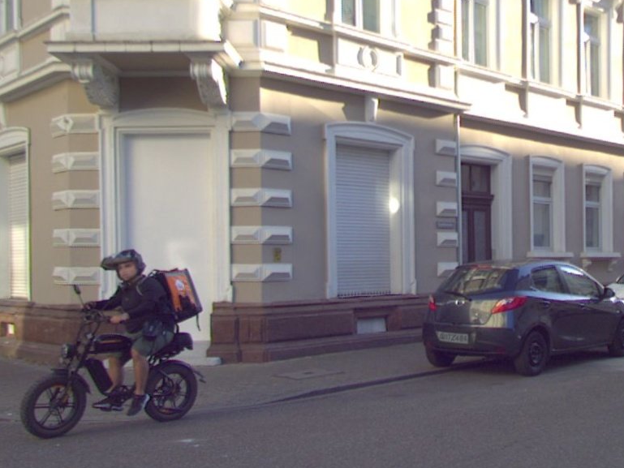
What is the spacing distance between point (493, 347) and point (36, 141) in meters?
7.80

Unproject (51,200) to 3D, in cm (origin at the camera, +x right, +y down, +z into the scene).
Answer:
(-383, -47, 1271)

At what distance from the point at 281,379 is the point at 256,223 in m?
2.48

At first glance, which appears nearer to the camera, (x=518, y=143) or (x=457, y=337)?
(x=457, y=337)

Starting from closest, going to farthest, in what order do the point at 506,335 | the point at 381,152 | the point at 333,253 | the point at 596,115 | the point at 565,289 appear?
the point at 506,335, the point at 565,289, the point at 333,253, the point at 381,152, the point at 596,115

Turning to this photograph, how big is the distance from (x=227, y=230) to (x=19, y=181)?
15.3 feet

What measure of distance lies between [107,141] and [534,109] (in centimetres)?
891

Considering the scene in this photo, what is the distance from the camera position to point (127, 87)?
39.8 feet

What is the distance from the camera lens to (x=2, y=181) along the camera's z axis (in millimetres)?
14897

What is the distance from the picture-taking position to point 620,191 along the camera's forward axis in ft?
62.2

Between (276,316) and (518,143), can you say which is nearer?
(276,316)

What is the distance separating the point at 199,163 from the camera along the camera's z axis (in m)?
12.2

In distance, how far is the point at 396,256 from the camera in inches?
544

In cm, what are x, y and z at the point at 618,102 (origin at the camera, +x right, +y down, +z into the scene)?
(748, -314, 1907)

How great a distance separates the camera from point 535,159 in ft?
54.8

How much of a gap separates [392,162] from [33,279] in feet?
19.8

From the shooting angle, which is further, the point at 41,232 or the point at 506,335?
the point at 41,232

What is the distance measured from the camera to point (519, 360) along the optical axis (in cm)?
984

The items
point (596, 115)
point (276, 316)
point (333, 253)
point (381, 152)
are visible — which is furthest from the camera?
point (596, 115)

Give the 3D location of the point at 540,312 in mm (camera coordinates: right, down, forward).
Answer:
(2914, 972, 10020)

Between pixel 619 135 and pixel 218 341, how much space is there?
39.4 feet

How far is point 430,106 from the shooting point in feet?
46.6

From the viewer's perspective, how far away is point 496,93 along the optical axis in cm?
1582
